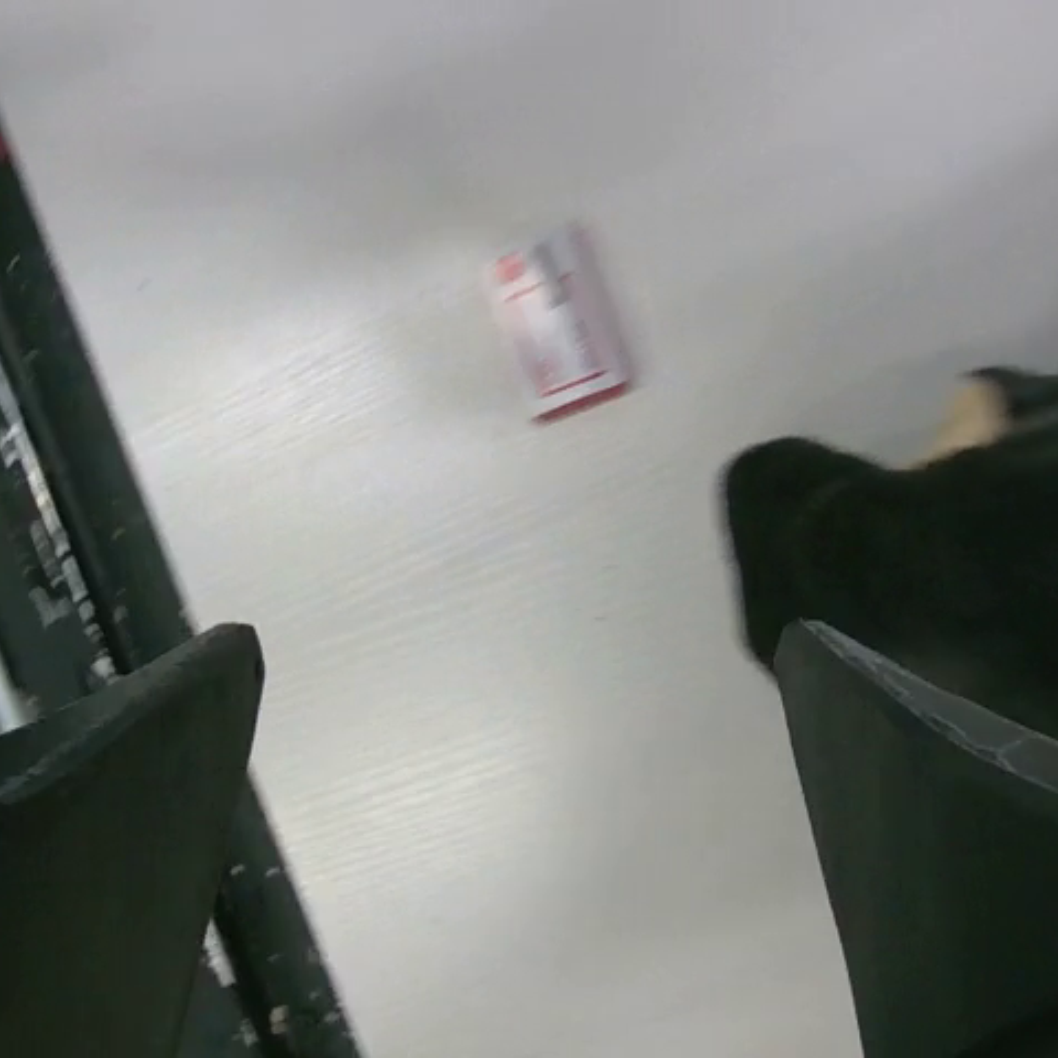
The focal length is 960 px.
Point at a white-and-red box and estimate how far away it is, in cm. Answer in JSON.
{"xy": [547, 287], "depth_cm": 39.1}
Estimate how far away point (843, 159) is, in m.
0.377
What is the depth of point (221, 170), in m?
0.408
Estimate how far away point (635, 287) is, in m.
0.387
